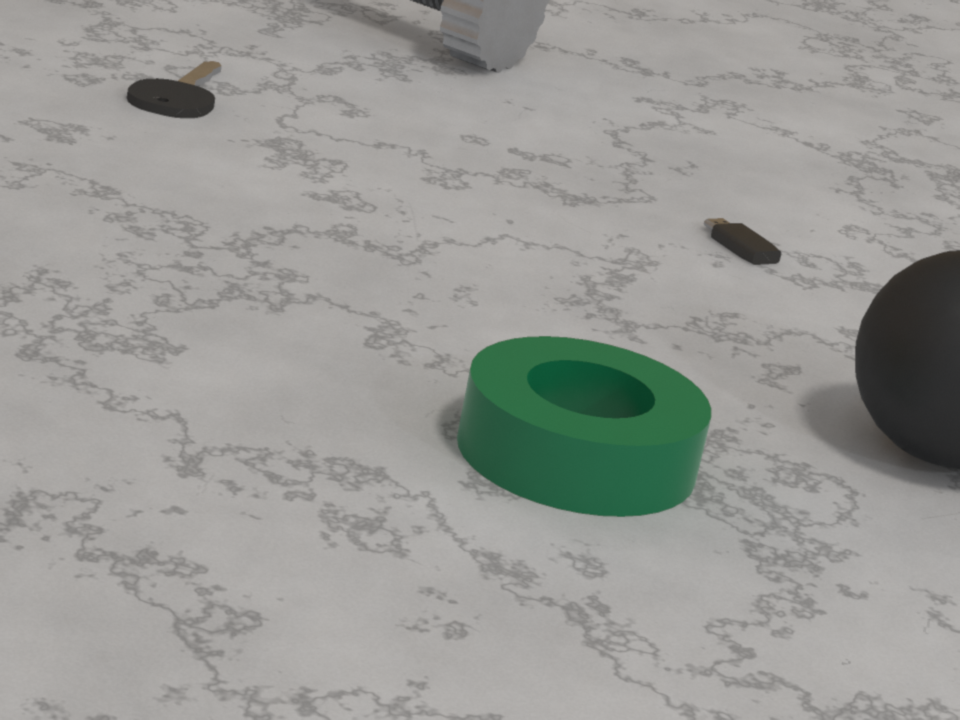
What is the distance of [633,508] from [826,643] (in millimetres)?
62

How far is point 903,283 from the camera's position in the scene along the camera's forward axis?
0.60 m

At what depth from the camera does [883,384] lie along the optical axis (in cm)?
59.4

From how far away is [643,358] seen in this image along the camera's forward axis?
59.6 cm

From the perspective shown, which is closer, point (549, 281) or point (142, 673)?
point (142, 673)

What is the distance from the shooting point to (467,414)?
1.865 ft

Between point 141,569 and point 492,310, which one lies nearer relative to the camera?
point 141,569

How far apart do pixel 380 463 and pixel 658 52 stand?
41.0 cm

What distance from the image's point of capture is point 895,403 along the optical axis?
1.946 ft

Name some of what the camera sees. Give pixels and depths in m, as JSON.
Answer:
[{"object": "plug", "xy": [743, 242], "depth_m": 0.730}]

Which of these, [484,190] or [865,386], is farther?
[484,190]

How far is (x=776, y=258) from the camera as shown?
0.73 metres

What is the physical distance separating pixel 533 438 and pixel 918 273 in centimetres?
11.7

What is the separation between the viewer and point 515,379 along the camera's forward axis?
1.871 feet

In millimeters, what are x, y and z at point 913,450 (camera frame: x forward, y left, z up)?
(602, -111, -23)

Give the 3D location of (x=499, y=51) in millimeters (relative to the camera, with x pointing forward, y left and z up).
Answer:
(861, -7, 113)

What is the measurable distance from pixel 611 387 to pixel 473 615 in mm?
106

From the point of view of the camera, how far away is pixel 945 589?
551 millimetres
